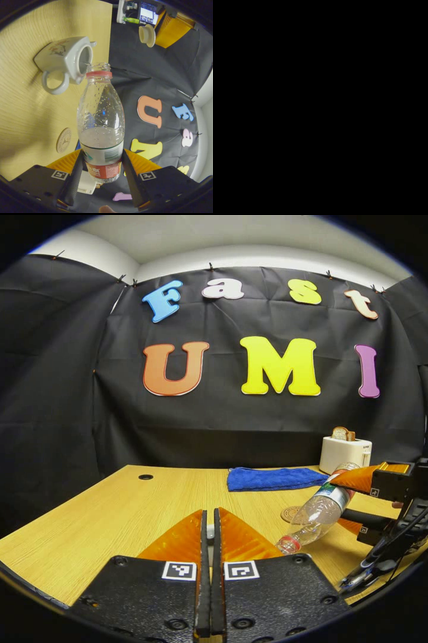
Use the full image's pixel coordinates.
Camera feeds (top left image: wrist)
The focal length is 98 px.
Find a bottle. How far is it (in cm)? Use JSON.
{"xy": [101, 124], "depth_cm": 10.5}
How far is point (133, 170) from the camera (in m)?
0.086
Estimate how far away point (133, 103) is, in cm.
71.6
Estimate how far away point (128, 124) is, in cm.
68.9
